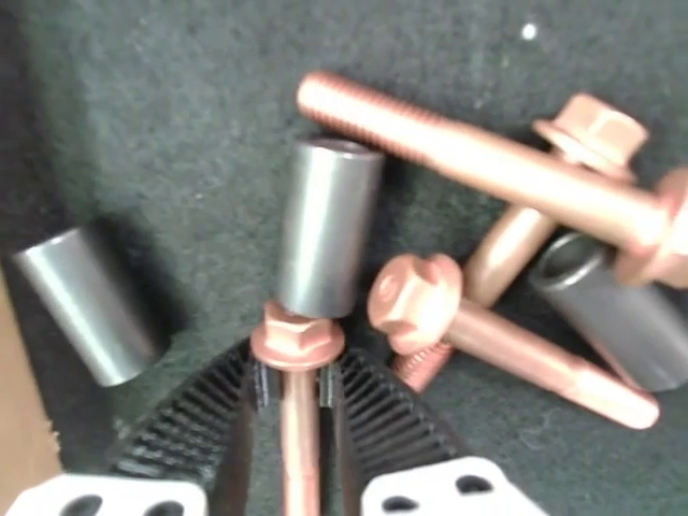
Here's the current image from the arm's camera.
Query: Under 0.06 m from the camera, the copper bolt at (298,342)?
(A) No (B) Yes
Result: (A)
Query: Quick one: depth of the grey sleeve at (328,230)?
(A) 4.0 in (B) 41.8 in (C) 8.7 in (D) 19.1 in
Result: (A)
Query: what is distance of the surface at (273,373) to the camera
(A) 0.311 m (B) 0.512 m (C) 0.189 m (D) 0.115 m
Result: (D)
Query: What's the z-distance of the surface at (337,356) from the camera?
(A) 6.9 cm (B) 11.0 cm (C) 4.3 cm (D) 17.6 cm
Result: (B)
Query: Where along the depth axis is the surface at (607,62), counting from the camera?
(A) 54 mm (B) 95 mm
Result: (B)
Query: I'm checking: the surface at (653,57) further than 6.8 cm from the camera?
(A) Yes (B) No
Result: (A)
